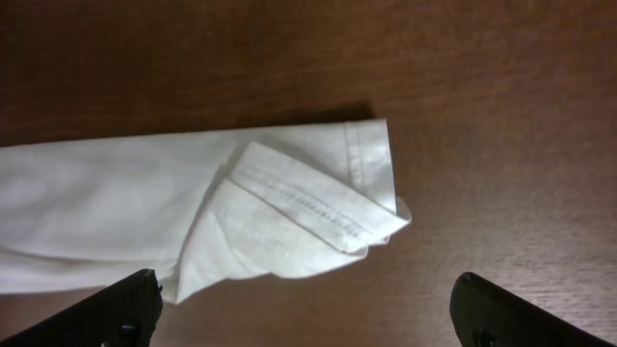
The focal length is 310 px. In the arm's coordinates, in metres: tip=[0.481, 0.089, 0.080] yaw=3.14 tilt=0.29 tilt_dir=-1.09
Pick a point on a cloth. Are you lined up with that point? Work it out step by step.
Cloth: pixel (210, 206)
Spot straight below the gripper: (323, 222)
Offset right in the image ~ -0.058 m
Offset up in the image ~ 0.005 m
Image right, in the arm's axes = (cos(yaw), sin(yaw)) = (cos(3.14), sin(3.14)) = (-1.000, 0.002)
Image up, in the arm's axes = (-sin(yaw), cos(yaw)) = (-0.002, -1.000)
Move = offset right * image right + offset up * image up = -0.058 * (-1.000, 0.002) + 0.005 * (-0.002, -1.000) = (0.058, -0.005) m
New position = tip + move = (0.481, 0.089) + (0.058, -0.005) = (0.539, 0.084) m
Distance to move = sqrt(0.058**2 + (-0.005)**2) = 0.058 m
Lined up (within 0.02 m)? 0.058 >= 0.02, so no
